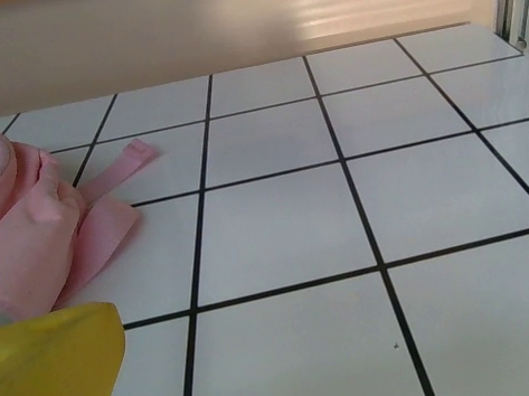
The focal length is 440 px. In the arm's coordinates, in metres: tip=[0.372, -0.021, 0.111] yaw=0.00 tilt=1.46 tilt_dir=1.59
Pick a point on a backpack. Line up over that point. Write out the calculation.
Backpack: pixel (15, 224)
Where the gripper would land: below the picture
Offset right in the picture ~ -0.167 m
Offset up in the picture ~ 0.107 m
Picture right, in the arm's axes = (cos(yaw), sin(yaw)) = (cos(0.00), sin(0.00)) = (1.000, 0.000)
Picture up, in the arm's axes = (-sin(yaw), cos(yaw)) = (0.000, 1.000)
Move = offset right * picture right + offset up * picture up = -0.167 * (1.000, 0.000) + 0.107 * (0.000, 1.000) = (-0.167, 0.107) m
Goal = tip + move = (0.372, -0.021) + (-0.167, 0.107) = (0.205, 0.086) m
Length of the move = sqrt((-0.167)**2 + 0.107**2) = 0.198 m
Lined up before moving (within 0.02 m)? 0.198 >= 0.02, so no
